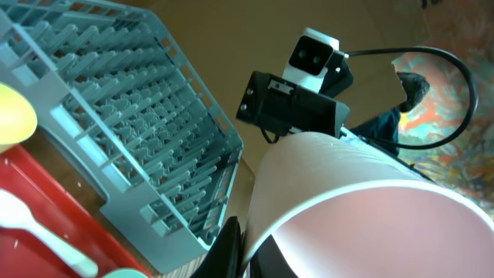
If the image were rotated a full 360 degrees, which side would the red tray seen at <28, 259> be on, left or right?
left
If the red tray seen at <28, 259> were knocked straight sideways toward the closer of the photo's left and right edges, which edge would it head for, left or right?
left
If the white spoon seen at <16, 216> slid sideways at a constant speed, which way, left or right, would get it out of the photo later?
right
